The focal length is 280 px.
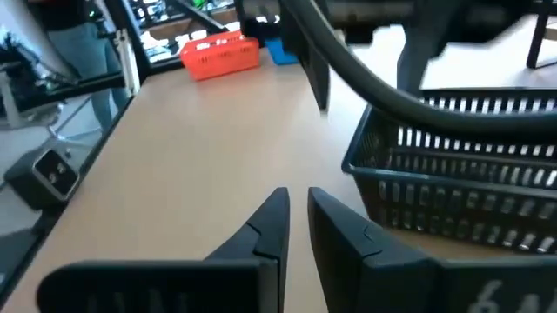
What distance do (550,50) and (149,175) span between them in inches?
19.95

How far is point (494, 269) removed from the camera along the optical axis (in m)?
0.04

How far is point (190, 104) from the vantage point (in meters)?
0.46

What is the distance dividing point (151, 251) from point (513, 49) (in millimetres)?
503

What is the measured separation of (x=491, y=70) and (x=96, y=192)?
19.03 inches

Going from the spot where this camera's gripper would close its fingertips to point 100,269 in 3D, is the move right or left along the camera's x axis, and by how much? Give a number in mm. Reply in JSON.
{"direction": "left", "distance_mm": 32}

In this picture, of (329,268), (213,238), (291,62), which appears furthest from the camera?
(291,62)

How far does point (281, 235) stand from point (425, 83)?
355mm

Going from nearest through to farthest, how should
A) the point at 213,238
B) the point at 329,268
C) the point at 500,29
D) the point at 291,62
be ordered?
the point at 329,268
the point at 500,29
the point at 213,238
the point at 291,62

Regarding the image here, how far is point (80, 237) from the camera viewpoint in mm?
246

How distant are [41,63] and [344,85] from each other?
0.59 meters

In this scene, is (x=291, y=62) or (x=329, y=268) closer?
(x=329, y=268)

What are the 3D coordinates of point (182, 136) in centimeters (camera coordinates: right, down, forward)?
(-12.5, -2.8, 37.2)

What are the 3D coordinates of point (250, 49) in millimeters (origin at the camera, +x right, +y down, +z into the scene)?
(-51, -206, 534)

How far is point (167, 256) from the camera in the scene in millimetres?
209

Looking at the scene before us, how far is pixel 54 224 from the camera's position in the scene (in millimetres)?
270

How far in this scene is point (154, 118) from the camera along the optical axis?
44.2 centimetres

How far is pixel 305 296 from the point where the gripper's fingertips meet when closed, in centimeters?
8.2

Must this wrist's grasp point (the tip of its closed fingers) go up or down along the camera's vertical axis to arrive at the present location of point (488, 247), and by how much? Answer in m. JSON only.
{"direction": "down", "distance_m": 0.037}

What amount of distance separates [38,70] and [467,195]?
73.5cm

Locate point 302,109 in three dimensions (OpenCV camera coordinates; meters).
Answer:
(0.032, -0.061, 0.362)

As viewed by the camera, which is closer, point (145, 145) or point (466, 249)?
point (466, 249)

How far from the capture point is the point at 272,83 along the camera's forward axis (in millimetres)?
466

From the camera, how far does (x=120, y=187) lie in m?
0.30

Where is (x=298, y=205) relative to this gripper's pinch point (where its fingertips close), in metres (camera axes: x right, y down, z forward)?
(0.007, 0.020, 0.116)

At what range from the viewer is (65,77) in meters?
0.57

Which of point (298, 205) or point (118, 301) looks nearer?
point (118, 301)
